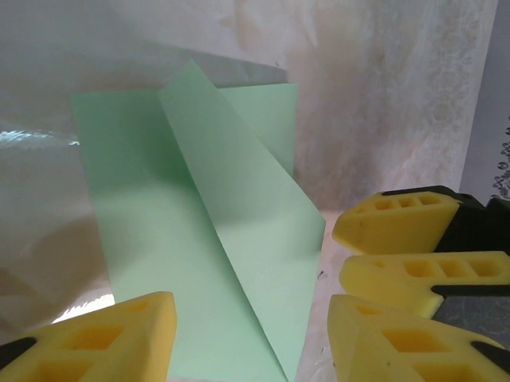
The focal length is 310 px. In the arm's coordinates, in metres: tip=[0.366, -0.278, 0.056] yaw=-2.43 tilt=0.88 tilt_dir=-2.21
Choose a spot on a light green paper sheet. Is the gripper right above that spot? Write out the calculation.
Light green paper sheet: pixel (162, 246)
Spot straight below the gripper: (173, 264)
Gap right in the picture ≈ -0.004 m
Gap up in the picture ≈ 0.009 m
Picture right, in the arm's axes = (cos(yaw), sin(yaw)) = (cos(-2.43), sin(-2.43)) = (-0.757, -0.653)
Picture up, in the arm's axes = (-sin(yaw), cos(yaw)) = (0.653, -0.757)
Move = gap right · picture right + gap up · picture up = -0.004 · (-0.757, -0.653) + 0.009 · (0.653, -0.757) = (0.009, -0.004) m
New position = tip + move = (0.366, -0.278) + (0.009, -0.004) = (0.375, -0.282) m
Length of the move = √(0.009² + (-0.004)²) = 0.010 m
Lined up (within 0.02 m)? 0.010 < 0.02, so yes
